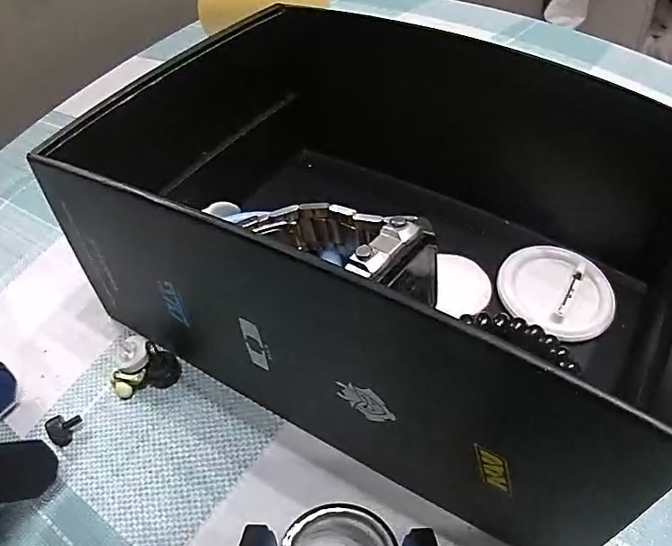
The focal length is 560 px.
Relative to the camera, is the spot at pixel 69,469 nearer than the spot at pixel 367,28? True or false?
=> True
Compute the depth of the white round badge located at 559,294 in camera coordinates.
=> Approx. 17.6 cm
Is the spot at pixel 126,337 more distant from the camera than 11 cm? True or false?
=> True
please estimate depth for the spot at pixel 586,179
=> Approx. 17.4 cm
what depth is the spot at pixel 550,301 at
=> Approx. 17.4 cm
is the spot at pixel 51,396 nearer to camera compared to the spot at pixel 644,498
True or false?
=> False
